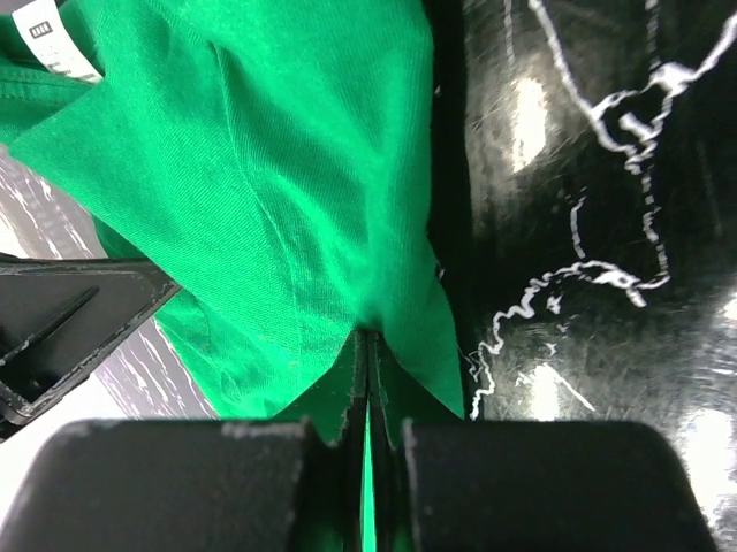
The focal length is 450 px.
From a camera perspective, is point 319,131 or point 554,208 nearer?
point 554,208

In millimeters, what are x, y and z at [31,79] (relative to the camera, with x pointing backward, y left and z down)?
(-173, 132, -78)

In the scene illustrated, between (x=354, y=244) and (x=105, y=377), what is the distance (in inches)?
24.26

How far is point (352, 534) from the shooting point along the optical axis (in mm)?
69

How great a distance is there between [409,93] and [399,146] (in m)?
0.011

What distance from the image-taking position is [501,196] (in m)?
0.098

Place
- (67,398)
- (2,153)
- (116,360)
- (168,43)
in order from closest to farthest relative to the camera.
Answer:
(168,43) → (2,153) → (116,360) → (67,398)

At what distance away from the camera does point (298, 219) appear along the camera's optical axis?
0.137m

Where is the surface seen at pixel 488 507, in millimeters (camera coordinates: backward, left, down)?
(-30, -8, 15)

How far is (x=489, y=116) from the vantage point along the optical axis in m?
0.090

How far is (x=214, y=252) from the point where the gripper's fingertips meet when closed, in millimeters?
65

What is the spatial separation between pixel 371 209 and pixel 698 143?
7.0 cm

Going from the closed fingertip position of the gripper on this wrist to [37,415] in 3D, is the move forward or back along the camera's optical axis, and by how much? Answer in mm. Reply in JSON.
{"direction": "forward", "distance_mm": 39}

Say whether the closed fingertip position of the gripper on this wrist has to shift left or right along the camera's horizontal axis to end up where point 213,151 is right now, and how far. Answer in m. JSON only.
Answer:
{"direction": "left", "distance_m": 0.048}

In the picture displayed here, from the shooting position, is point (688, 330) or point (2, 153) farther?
point (2, 153)

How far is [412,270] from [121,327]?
149mm

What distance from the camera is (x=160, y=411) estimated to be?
0.491 meters

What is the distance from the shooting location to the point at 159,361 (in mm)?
368

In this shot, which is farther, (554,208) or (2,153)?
(2,153)

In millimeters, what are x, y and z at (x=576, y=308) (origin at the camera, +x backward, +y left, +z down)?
(-102, -46, 6)

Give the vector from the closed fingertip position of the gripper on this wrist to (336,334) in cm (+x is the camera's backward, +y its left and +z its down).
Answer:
(-0.4, 1.1, -0.1)

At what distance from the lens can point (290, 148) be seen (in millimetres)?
123

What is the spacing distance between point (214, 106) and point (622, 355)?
0.128 meters

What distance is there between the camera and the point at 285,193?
13.2 cm

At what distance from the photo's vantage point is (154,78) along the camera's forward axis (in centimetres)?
13.8

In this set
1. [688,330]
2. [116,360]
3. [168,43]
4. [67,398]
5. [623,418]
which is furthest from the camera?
[67,398]

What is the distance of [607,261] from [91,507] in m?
0.092
